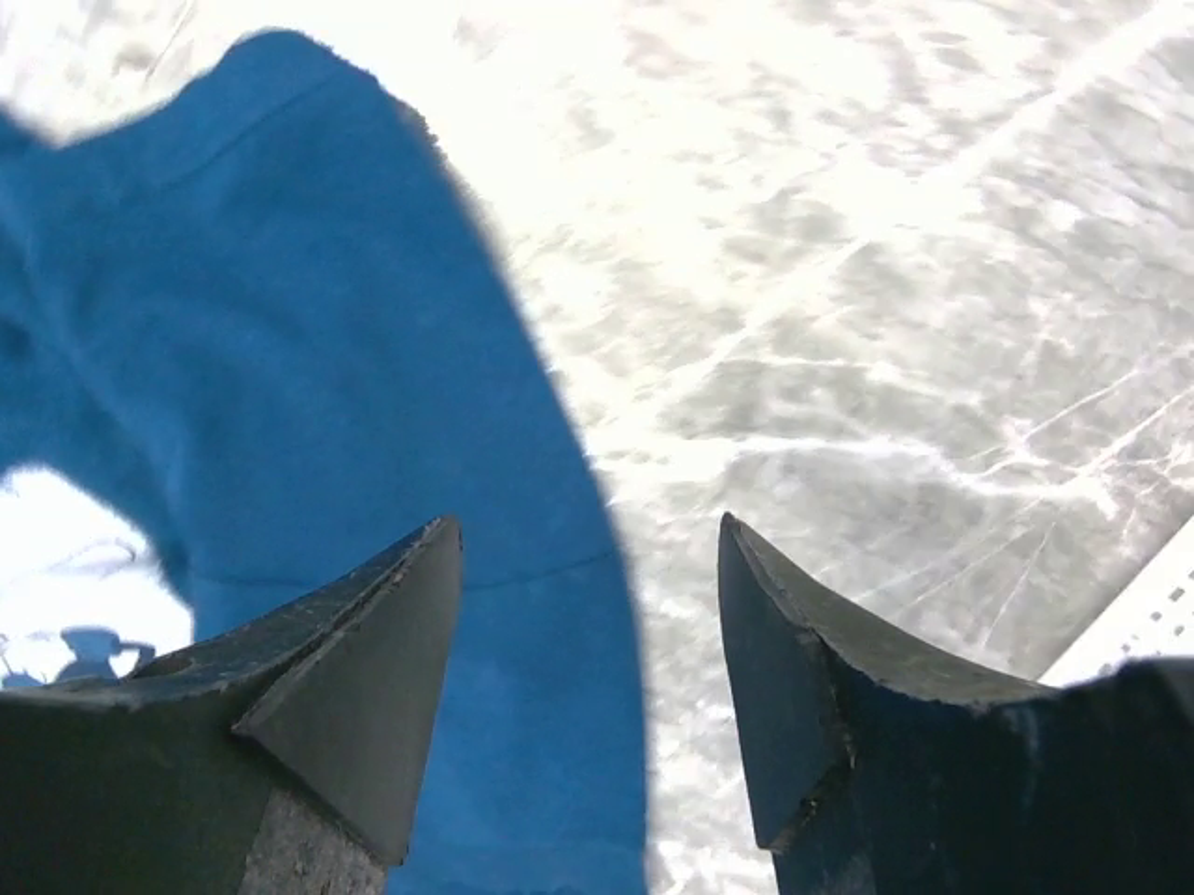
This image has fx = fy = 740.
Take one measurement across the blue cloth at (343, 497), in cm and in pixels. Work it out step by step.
Actual span ~ 16.3 cm
Edges: (170, 578), (556, 400)
Span in pixels = sqrt((556 - 170)**2 + (578 - 400)**2) = 425 px
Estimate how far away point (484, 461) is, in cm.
26.3
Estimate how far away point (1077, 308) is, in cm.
25.3
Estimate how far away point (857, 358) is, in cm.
25.7
